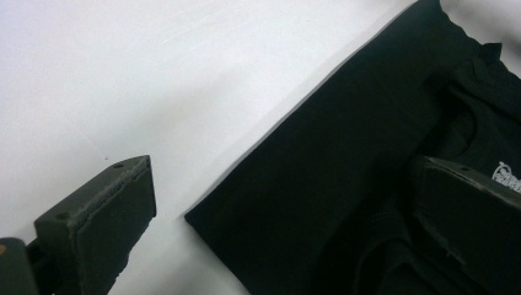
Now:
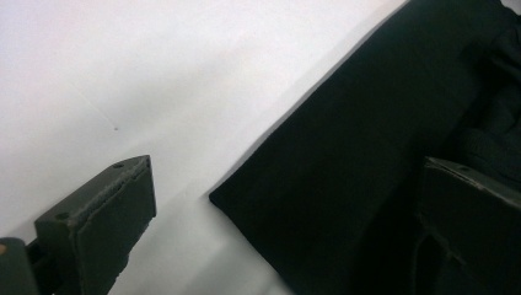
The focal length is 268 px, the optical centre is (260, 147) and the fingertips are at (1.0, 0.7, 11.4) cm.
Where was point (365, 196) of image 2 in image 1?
[325, 215]
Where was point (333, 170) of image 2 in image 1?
[296, 192]
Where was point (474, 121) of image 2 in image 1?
[433, 145]
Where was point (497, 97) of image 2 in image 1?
[452, 124]
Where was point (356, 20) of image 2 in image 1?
[326, 55]
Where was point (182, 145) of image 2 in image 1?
[163, 172]
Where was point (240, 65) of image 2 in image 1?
[218, 99]
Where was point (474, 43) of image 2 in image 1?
[436, 73]
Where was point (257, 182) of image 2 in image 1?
[227, 204]
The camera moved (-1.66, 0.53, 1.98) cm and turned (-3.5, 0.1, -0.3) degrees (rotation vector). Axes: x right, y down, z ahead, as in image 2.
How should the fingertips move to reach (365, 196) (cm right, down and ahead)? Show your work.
Match in image 1: (325, 215)
Lens distortion: small
Without the rotation = (325, 215) rotated by (3.5, -0.1, 0.3) degrees = (323, 198)
Shift in x = 323 − 365 = -42 px
Pixels from centre = 323 − 260 = 63 px
Depth = (focal length × move right − pixels from centre × move ahead) ÷ shift = (268 × (-1.66) − 63 × 1.98) ÷ (-42) = (-444.88 − 124.74) ÷ (-42) = -569.62 ÷ (-42) = 13.6 cm
Right of the camera = (x − centre x) × depth ÷ focal length = (365 − 260) × 13.6 ÷ 268 = 5.3 cm
Down from the camera = (y − centre y) × depth ÷ focal length = (196 − 147) × 13.6 ÷ 268 = 2.5 cm
Offset = (right, down, depth) − fingertips = (5.3, 2.5, 13.6) − (1.0, 0.7, 11.4) = (4.3, 1.8, 2.2) cm
Between the fingers? no
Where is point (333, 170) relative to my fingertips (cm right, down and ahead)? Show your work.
Match in image 1: (296, 192)
Lens distortion: small
Without the rotation = (296, 192) rotated by (3.5, -0.1, 0.3) degrees = (295, 175)
Shift in x = 295 − 333 = -38 px
Pixels from centre = 295 − 260 = 35 px
Depth = (focal length × move right − pixels from centre × move ahead) ÷ shift = (268 × (-1.66) − 35 × 1.98) ÷ (-38) = (-444.88 − 69.3) ÷ (-38) = -514.18 ÷ (-38) = 13.5 cm
Right of the camera = (x − centre x) × depth ÷ focal length = (333 − 260) × 13.5 ÷ 268 = 3.7 cm
Down from the camera = (y − centre y) × depth ÷ focal length = (170 − 147) × 13.5 ÷ 268 = 1.2 cm
Offset = (right, down, depth) − fingertips = (3.7, 1.2, 13.5) − (1.0, 0.7, 11.4) = (2.7, 0.5, 2.1) cm
Between the fingers? no
